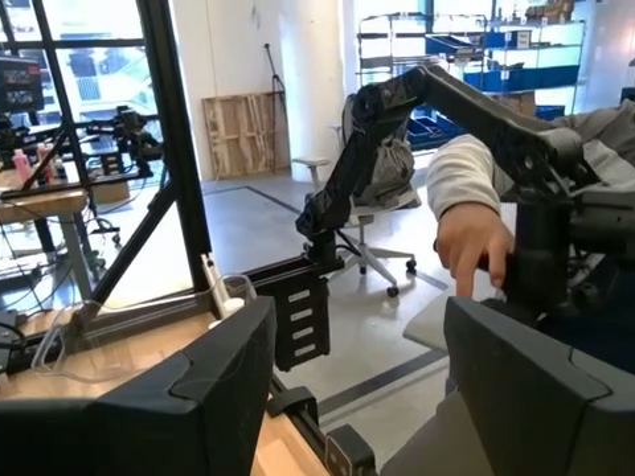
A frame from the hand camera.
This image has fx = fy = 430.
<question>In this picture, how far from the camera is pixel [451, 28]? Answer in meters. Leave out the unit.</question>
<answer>4.96</answer>
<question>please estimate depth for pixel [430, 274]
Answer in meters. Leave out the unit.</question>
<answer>2.68</answer>
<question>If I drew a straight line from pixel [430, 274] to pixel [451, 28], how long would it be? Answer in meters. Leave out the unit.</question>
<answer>3.61</answer>
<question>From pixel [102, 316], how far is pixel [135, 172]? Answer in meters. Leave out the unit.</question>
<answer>1.46</answer>
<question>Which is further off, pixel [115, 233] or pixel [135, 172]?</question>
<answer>pixel [115, 233]</answer>
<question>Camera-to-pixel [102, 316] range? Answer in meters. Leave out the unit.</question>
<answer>0.67</answer>
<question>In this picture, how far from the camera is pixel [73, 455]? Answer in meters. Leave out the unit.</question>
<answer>0.04</answer>
